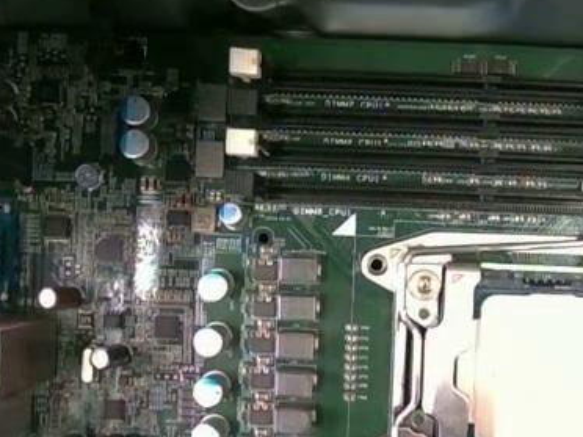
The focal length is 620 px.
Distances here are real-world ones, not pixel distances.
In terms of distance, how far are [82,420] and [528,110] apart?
0.502 ft

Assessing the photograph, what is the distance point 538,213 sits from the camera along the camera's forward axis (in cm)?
16.6

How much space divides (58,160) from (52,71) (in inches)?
0.99

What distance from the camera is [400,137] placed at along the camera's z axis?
0.172 meters

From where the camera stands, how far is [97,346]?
16.9 cm

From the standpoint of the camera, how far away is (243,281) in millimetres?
175

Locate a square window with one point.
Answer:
(434, 342)

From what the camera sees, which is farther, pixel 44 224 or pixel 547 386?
pixel 44 224

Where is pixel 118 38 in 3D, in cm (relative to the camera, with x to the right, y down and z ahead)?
(-4.8, -5.0, 18.4)

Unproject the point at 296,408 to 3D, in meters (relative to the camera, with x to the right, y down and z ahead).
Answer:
(0.002, 0.052, 0.166)

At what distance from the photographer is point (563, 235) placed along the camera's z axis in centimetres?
16.5

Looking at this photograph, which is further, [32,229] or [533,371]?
[32,229]

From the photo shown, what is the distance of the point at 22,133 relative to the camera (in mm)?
185

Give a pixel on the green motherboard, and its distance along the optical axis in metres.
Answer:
[94, 249], 0.181 metres

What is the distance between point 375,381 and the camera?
0.555ft

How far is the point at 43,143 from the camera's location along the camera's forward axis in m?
0.185

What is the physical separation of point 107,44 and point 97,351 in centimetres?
8.5

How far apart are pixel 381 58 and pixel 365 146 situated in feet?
0.082
